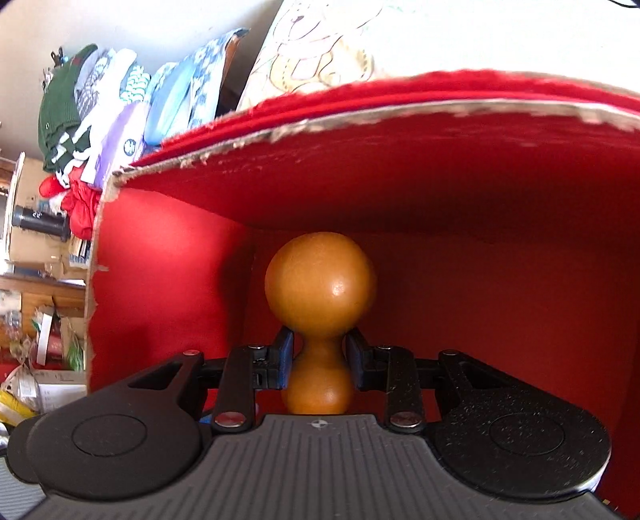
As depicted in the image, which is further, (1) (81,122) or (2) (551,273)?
(1) (81,122)

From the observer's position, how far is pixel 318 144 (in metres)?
0.078

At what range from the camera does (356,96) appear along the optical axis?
0.064m

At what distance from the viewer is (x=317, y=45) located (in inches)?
9.90

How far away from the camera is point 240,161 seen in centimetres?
9.6

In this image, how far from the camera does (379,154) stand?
0.079 m

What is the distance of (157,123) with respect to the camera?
35.9 cm

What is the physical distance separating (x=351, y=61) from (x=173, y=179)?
0.663ft

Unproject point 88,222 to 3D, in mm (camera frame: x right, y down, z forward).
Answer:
(-408, -65, 405)

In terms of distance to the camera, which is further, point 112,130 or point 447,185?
point 112,130

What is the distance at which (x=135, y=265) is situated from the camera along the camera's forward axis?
14.3cm

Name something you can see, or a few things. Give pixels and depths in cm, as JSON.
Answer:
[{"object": "red box", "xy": [168, 256], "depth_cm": 16.4}]

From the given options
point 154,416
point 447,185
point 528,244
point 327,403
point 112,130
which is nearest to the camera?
point 154,416

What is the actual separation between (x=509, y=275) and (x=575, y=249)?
0.046 m

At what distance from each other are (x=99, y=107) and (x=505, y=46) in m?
0.581

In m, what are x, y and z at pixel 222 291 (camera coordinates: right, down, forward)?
(-0.071, 0.023, 0.206)

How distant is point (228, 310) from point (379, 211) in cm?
13.5

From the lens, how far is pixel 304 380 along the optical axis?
0.386 feet
